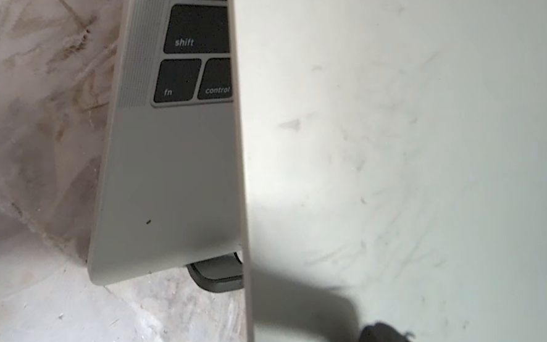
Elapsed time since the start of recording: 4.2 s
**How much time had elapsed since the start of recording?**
4.2 seconds

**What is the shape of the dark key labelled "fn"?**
The key is roughly square with slightly rounded corners.

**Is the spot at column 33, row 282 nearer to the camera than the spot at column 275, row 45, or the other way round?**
The spot at column 275, row 45.

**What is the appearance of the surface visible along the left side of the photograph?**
Pale, mottled and marble-like

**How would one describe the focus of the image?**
Somewhat soft

